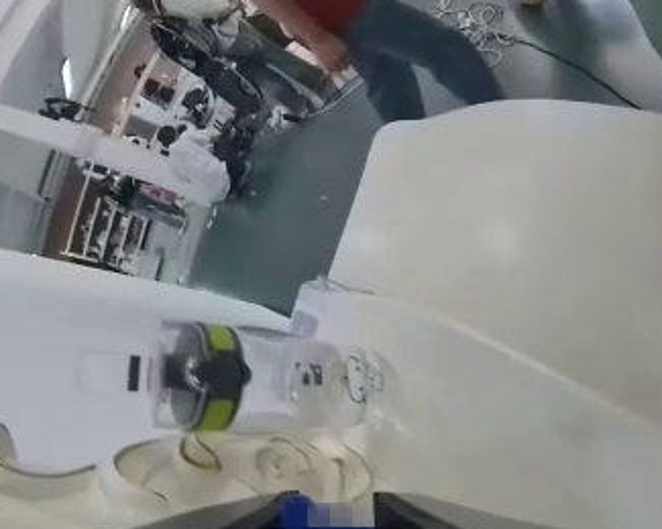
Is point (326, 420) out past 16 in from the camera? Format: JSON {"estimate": false}
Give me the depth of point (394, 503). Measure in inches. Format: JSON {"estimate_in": 3.1}
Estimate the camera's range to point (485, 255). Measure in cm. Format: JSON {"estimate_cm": 27.4}
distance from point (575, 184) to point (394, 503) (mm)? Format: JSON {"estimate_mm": 291}
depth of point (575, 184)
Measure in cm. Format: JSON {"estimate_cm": 23.4}
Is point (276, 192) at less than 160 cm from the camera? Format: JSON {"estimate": false}
